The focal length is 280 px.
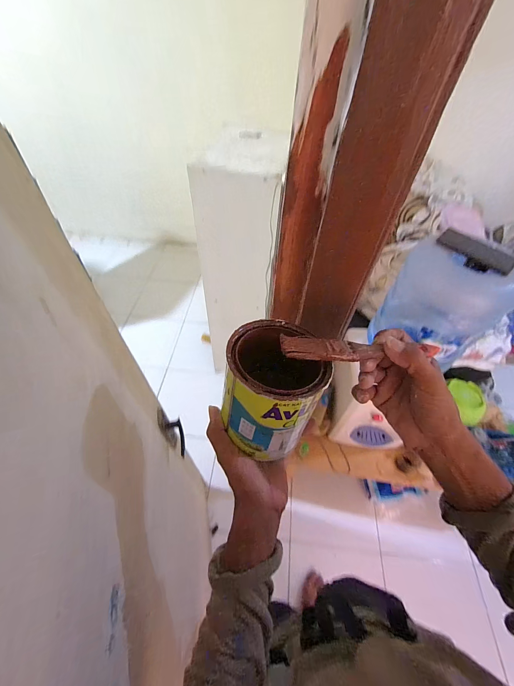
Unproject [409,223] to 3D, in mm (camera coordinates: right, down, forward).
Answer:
(689, -539, 1270)

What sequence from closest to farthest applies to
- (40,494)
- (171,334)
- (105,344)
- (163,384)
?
(40,494) → (105,344) → (163,384) → (171,334)

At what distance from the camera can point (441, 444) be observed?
0.275m

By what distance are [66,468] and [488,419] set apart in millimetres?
1605

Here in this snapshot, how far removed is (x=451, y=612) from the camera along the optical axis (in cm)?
118.0

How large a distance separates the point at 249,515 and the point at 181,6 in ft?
9.352

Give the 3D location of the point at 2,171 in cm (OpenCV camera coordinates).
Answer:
(-20.9, -14.1, 23.1)

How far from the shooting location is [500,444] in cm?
118.3

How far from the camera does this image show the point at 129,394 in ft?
1.492

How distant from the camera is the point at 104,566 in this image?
0.291 m

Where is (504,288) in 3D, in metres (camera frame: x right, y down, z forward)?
(0.563, -0.124, 0.639)

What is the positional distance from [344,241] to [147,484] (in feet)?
1.558

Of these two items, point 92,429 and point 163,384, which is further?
point 163,384

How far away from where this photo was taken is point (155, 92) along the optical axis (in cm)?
206.5

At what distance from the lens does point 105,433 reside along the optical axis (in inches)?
13.39

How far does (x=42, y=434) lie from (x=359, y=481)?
1477 millimetres

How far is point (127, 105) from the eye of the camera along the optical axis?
2067mm

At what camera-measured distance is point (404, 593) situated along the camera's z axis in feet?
4.245

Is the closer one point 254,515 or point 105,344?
point 254,515

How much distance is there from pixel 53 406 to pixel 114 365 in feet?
0.522

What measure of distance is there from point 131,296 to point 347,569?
2152 millimetres

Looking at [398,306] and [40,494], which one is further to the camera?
[398,306]

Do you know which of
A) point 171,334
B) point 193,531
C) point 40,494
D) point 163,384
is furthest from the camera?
point 171,334
